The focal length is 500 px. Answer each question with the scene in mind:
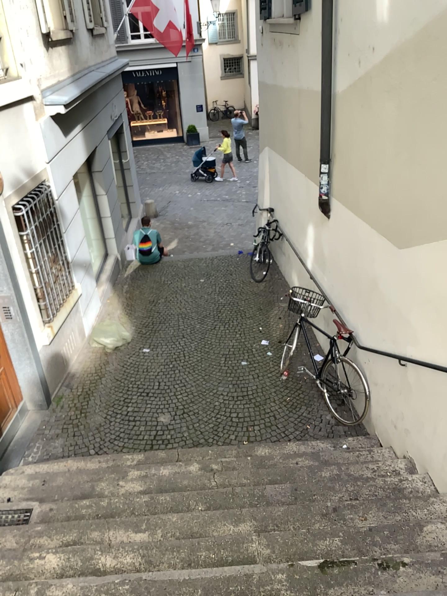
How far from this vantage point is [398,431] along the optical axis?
13.0ft

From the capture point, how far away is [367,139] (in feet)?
13.2

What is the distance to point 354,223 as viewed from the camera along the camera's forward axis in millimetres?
4598

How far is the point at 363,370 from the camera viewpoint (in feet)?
15.6

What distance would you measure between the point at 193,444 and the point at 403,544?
2531 millimetres

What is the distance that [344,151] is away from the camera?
15.3 feet

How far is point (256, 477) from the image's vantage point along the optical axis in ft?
12.5

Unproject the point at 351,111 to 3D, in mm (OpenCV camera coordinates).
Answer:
(1128, -1572, 4359)

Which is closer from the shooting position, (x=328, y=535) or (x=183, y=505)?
(x=328, y=535)

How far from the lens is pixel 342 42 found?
4434 mm

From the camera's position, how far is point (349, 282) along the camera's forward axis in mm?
4867

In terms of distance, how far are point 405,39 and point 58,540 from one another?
3.84 m

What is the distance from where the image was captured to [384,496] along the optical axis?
10.9ft

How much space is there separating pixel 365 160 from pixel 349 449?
8.02ft

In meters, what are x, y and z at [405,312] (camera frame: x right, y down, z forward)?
(1.37, 0.15, 3.74)

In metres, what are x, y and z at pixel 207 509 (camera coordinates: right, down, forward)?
(-0.10, 1.45, 3.32)

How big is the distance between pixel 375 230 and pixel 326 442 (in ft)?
6.36

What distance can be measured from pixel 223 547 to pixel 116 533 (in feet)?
2.48

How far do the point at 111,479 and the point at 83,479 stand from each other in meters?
0.25
